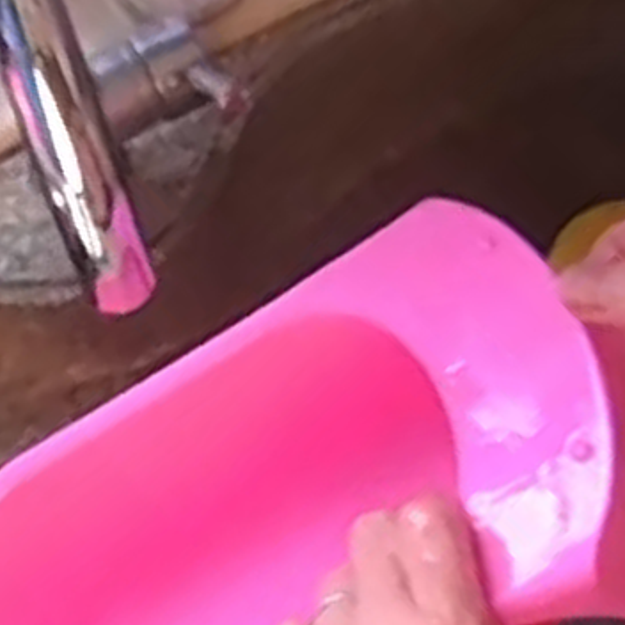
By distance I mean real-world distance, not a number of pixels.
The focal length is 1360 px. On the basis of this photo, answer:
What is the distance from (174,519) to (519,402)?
0.508ft

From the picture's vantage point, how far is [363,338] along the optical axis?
51.0cm

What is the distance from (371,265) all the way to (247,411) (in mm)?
77

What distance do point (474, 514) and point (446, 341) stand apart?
6.5cm

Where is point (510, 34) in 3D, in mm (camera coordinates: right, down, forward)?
(127, -178, 865)

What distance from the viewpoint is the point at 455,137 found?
2.972 feet

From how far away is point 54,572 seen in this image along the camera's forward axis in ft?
1.756

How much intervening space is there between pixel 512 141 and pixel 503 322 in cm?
44.9

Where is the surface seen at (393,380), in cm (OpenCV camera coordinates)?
(3.0, 2.5, 51.4)

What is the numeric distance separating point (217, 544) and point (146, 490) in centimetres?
3.7

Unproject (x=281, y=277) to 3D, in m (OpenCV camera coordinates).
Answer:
(-0.020, -0.023, 0.885)

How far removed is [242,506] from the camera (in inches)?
21.48

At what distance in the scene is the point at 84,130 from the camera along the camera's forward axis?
1.282 feet

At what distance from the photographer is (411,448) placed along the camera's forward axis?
530 mm

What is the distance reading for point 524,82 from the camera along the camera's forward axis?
34.87 inches

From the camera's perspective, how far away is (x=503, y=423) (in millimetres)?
470

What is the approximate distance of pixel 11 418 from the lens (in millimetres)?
778

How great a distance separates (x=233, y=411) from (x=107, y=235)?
0.456 feet
